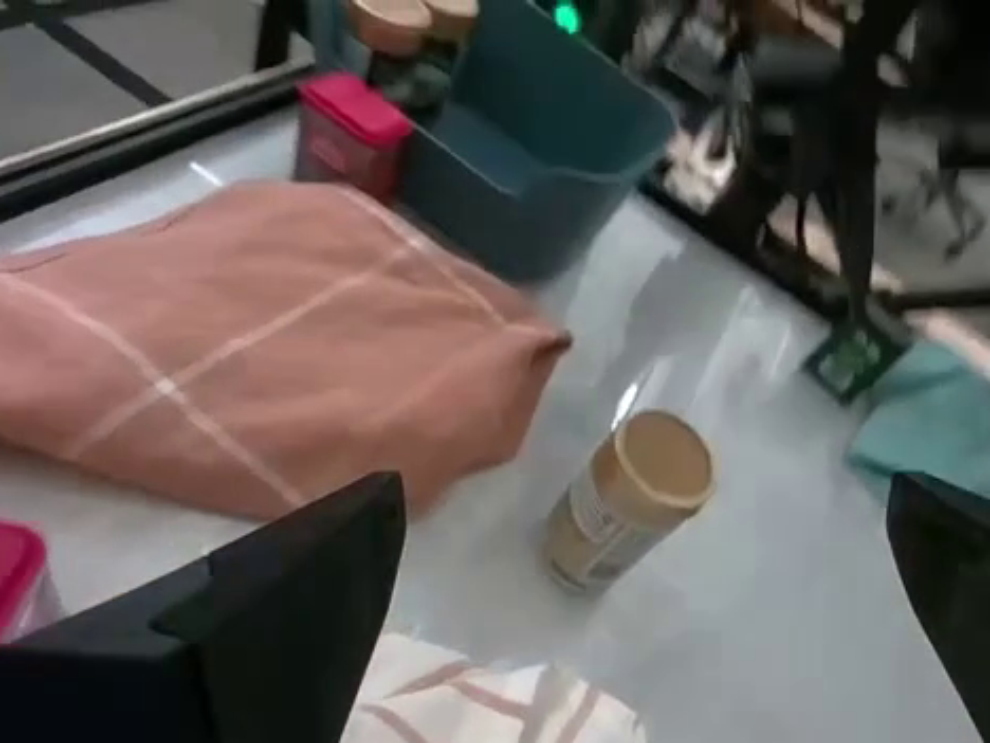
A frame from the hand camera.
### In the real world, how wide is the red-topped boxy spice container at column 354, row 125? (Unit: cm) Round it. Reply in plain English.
The true width of the red-topped boxy spice container at column 354, row 125 is 7 cm.

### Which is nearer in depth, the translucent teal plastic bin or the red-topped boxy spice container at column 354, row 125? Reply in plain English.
In the comparison between the translucent teal plastic bin and the red-topped boxy spice container at column 354, row 125, the closer to the camera is the red-topped boxy spice container.

